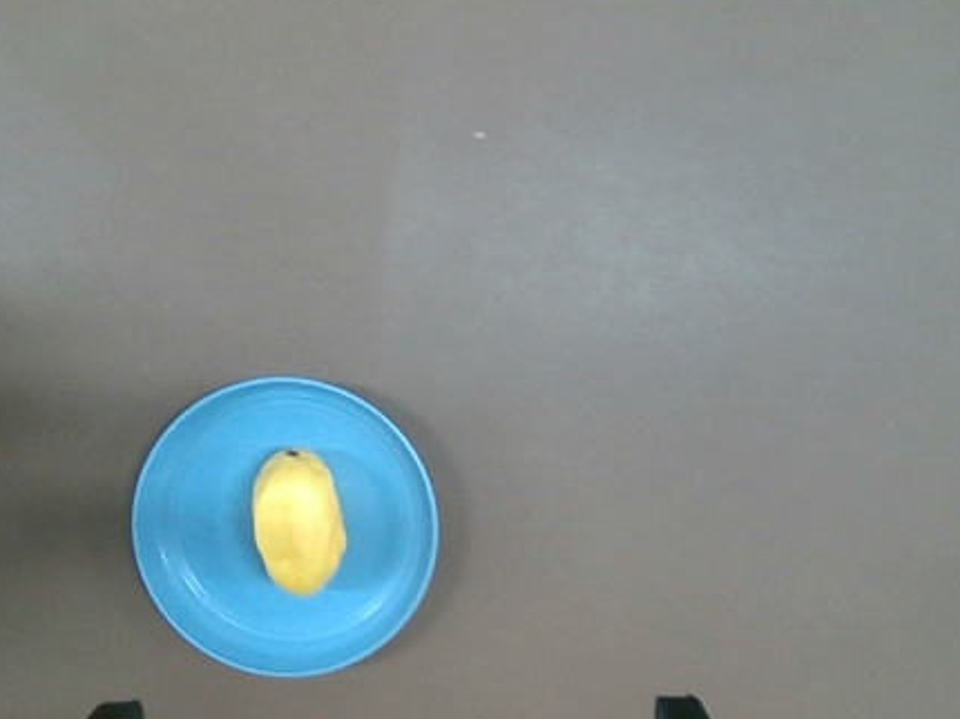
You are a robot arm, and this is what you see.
Pushing the potato leftward: does that bring it nearer the image centre?
No
Reading the photo left to right like a line of English text, do you come to the potato before or after the photo's centre?
Before
